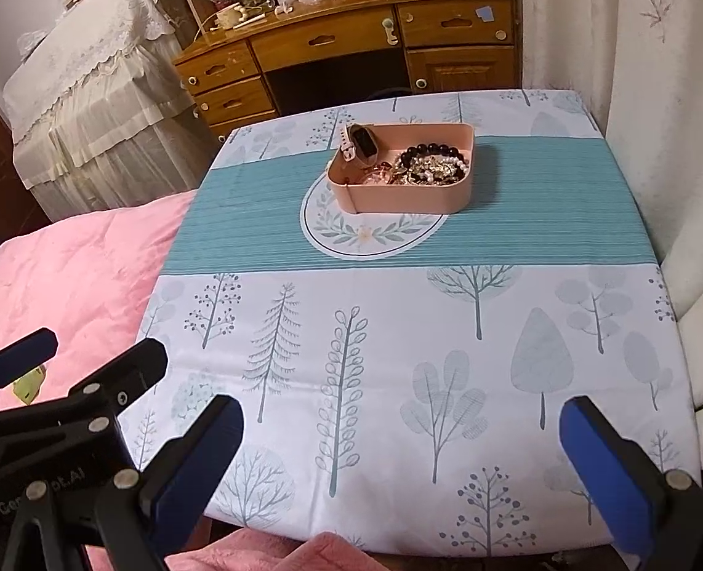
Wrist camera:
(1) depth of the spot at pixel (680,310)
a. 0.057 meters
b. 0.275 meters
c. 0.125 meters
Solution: b
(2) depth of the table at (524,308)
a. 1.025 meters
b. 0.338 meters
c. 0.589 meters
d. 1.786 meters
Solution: b
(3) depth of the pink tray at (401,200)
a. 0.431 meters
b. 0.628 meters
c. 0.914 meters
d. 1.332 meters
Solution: a
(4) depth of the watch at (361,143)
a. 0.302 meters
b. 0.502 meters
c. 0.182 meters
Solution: b
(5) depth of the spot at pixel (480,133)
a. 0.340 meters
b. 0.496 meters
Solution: b
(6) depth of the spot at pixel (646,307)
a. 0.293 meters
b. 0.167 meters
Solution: a
